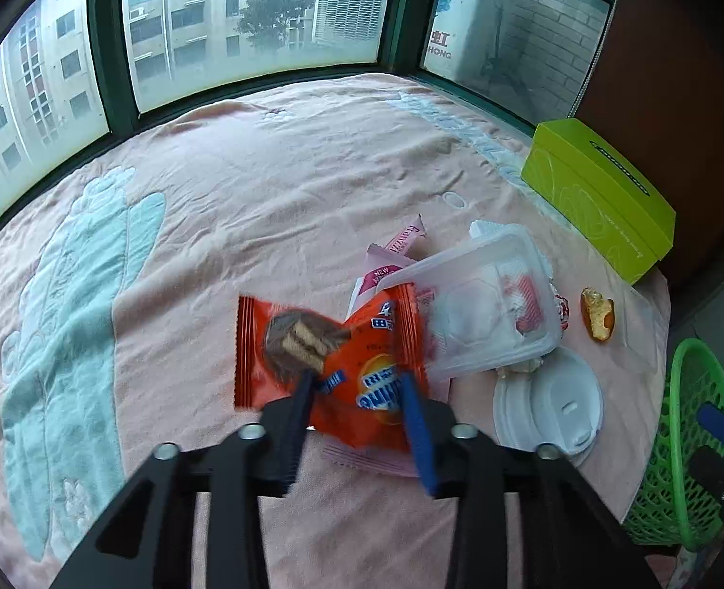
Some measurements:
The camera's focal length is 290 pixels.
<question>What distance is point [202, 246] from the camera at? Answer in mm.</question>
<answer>195 mm</answer>
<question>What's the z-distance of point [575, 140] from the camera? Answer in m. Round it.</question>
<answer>0.24 m</answer>
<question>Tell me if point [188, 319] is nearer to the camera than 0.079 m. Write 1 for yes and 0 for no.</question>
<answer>0</answer>
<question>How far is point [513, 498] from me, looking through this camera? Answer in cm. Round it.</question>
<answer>12 cm</answer>
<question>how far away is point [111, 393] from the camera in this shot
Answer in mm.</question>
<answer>126 mm</answer>
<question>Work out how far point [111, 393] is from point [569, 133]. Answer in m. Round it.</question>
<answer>0.50 m</answer>
